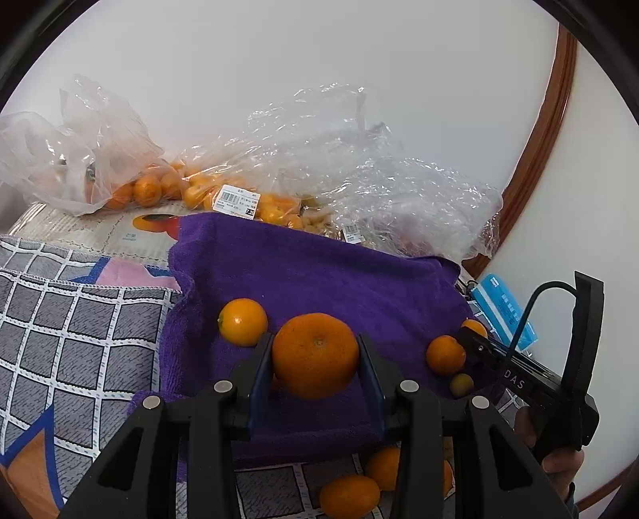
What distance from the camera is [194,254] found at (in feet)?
0.558

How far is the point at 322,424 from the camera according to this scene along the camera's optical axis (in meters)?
0.144

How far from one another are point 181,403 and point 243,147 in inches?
11.46

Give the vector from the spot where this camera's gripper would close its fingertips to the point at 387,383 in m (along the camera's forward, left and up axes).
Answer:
(-0.053, -0.026, -0.003)

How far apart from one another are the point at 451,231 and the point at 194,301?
0.349 metres

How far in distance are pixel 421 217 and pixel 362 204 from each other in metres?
0.089

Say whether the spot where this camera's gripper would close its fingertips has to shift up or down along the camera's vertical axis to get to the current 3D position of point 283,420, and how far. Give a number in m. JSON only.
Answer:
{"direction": "down", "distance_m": 0.056}

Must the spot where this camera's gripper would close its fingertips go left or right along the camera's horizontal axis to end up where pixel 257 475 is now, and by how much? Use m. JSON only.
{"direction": "left", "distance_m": 0.033}

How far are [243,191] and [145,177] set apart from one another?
132 mm

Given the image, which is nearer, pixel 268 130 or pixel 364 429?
pixel 364 429

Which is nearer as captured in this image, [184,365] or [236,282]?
[184,365]

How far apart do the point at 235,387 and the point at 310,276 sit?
0.630ft

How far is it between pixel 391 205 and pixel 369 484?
0.318 m

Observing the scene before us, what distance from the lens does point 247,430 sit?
62mm

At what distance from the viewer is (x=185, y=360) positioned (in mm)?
111

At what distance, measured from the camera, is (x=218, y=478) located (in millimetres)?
39

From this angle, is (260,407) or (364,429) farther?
(364,429)

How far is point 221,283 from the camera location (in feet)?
0.636

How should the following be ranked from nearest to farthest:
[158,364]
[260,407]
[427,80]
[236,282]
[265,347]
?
[260,407], [265,347], [158,364], [236,282], [427,80]

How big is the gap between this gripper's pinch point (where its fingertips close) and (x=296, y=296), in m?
0.103

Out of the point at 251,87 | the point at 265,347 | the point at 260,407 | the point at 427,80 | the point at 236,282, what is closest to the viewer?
the point at 260,407

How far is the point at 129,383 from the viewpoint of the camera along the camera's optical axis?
0.106m

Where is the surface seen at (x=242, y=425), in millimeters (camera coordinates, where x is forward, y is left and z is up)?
(62, 22, -45)

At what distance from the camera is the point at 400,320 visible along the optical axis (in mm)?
265

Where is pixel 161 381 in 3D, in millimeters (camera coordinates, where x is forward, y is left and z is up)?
(94, 74, -50)

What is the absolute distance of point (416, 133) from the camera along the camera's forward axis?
36.7 cm

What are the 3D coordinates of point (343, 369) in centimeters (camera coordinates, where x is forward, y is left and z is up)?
(9.7, -1.2, -3.9)
